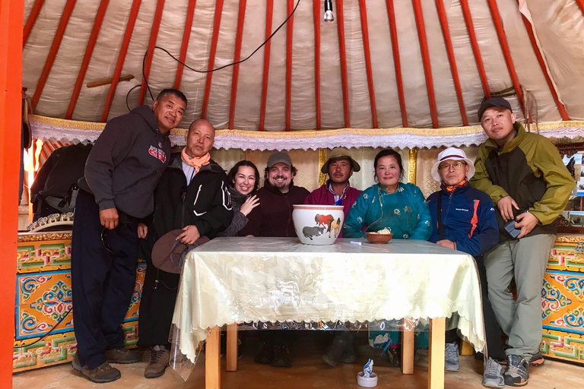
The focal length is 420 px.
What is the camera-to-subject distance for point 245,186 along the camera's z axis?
2822 mm

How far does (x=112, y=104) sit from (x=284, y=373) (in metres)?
2.35

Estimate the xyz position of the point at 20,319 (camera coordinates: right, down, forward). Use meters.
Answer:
(-1.51, 0.70, 2.33)

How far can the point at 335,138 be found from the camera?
3373 millimetres

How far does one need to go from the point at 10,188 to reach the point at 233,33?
2148mm

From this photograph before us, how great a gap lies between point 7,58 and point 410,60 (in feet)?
8.63

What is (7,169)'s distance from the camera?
4.00ft

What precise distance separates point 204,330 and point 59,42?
2.26 m

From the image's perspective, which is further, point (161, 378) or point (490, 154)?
point (490, 154)

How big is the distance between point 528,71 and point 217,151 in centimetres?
244

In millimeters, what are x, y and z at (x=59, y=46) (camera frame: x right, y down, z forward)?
(-1553, -989, 2791)

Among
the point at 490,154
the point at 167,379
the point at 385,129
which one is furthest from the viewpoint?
the point at 385,129

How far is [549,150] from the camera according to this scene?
249 centimetres

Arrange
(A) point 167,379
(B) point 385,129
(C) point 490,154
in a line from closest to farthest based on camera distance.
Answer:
(A) point 167,379, (C) point 490,154, (B) point 385,129

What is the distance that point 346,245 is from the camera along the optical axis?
72.7 inches

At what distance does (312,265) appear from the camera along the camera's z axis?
5.15ft

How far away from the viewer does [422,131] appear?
334cm

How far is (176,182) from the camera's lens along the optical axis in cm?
254

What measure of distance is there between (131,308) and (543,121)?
319cm

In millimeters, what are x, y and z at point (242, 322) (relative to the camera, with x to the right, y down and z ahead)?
(-190, 497, 1619)

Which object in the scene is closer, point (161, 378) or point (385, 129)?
point (161, 378)

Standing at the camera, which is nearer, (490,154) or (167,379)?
(167,379)

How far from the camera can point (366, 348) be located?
2.78 m
